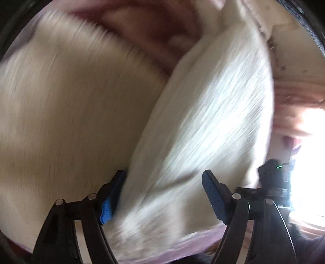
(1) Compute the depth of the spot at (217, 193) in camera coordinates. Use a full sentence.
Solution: The spot at (217, 193) has a depth from the camera of 8.2 cm.
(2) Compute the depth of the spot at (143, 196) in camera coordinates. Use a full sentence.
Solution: The spot at (143, 196) has a depth from the camera of 9.2 cm.
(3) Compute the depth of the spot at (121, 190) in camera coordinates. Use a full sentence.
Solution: The spot at (121, 190) has a depth from the camera of 9.6 cm.
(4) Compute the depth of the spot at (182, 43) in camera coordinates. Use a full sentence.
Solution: The spot at (182, 43) has a depth from the camera of 10.5 cm.
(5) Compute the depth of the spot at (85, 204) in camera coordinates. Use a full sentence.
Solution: The spot at (85, 204) has a depth from the camera of 6.2 cm.
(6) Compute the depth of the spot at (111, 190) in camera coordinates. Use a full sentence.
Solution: The spot at (111, 190) has a depth from the camera of 8.0 cm.
